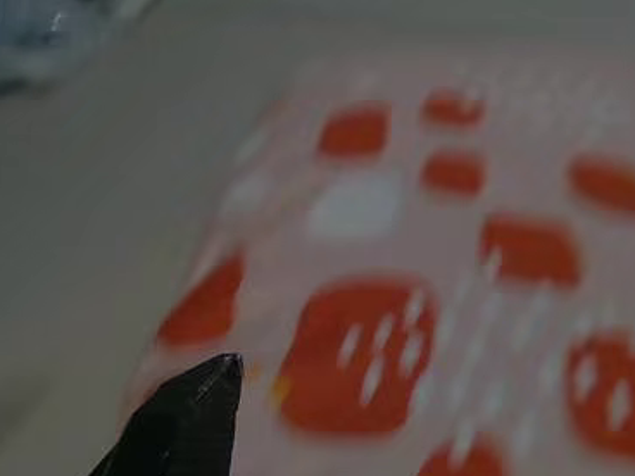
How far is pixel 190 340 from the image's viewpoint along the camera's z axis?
0.351 metres

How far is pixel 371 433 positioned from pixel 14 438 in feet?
0.997

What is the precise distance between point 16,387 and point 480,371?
359mm

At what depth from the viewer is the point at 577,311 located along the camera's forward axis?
12.24 inches

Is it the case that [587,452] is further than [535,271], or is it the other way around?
[535,271]

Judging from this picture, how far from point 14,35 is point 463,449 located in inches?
33.31

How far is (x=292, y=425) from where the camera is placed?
28.4cm

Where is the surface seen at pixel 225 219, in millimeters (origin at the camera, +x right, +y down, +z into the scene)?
(-54, -10, 429)

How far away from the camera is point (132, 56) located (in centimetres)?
88.1

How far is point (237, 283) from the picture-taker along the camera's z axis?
1.208ft

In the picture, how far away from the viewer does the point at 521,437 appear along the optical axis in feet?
0.866

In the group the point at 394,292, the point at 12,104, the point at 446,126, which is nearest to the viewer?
the point at 394,292

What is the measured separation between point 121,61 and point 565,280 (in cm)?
69.1

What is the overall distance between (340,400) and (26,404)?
0.298 metres

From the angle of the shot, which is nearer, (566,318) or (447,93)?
(566,318)

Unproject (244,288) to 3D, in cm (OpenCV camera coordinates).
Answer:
(-3.6, 2.6, 36.1)

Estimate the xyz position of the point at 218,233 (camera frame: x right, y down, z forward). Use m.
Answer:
(-0.057, -0.002, 0.422)

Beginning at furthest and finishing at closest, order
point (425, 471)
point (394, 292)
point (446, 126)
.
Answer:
point (446, 126)
point (394, 292)
point (425, 471)

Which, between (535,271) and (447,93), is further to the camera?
(447,93)

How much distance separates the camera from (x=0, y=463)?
1.522 feet

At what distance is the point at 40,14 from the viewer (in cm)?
92.6

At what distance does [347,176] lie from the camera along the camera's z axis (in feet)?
1.328

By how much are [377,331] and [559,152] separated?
0.596ft
